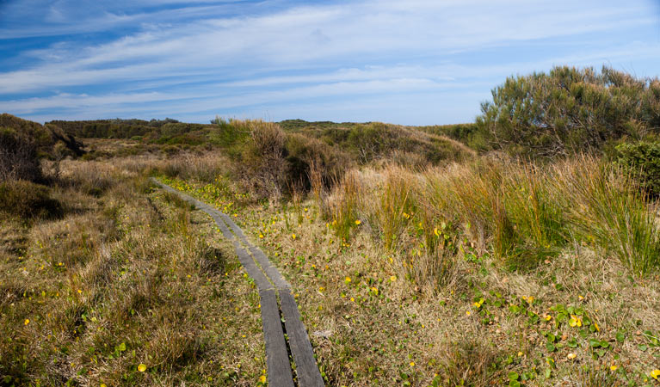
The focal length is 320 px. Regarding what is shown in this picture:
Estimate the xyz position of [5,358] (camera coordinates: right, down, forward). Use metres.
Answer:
(-2.77, 1.41, 2.71)

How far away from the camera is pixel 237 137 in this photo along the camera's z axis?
9242mm

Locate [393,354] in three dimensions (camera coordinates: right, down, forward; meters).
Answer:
(0.56, 1.42, 2.79)

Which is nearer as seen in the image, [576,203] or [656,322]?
[656,322]

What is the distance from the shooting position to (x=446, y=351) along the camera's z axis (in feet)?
8.13

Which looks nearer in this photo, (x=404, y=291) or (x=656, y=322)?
(x=656, y=322)

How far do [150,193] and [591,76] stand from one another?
561 inches

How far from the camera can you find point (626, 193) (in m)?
3.56

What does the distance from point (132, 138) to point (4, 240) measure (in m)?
38.4

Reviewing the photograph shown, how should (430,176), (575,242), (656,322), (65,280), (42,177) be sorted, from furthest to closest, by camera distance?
(42,177) > (430,176) > (65,280) > (575,242) > (656,322)

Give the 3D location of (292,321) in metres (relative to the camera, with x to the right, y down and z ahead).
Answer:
(-0.39, 1.33, 3.29)

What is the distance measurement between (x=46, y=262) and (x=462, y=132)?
2388 cm

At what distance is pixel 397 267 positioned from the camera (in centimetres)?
376

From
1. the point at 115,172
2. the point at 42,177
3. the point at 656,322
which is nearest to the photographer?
the point at 656,322

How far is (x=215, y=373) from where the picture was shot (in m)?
2.64

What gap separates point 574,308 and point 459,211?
5.83ft

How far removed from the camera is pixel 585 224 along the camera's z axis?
3.41 meters

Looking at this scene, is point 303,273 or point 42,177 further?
point 42,177

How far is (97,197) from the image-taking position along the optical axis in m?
9.40

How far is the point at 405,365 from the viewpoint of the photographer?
2668 millimetres

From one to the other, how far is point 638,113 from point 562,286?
8.10 metres

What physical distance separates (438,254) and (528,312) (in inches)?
39.2

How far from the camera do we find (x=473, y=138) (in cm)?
1259
